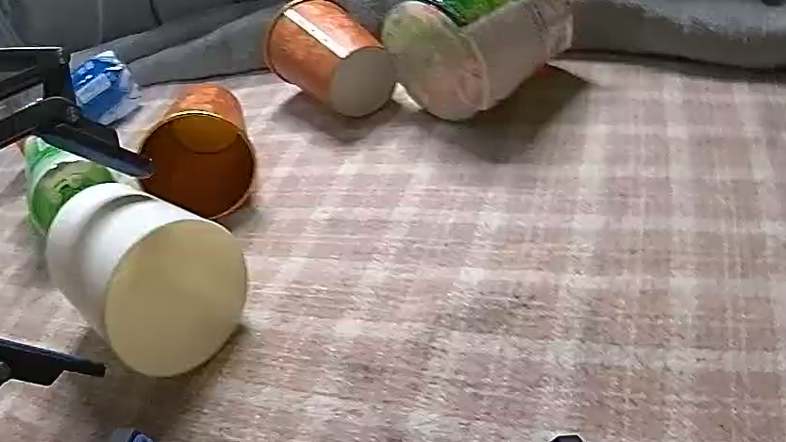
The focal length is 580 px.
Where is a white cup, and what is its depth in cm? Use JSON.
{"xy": [151, 275], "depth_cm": 22.8}
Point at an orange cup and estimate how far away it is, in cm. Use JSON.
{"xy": [319, 45], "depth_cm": 34.9}
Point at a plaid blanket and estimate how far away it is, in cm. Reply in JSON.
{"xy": [655, 263], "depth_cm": 22.6}
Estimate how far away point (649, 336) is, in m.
0.204
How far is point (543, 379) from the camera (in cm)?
20.8
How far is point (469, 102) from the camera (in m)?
0.310
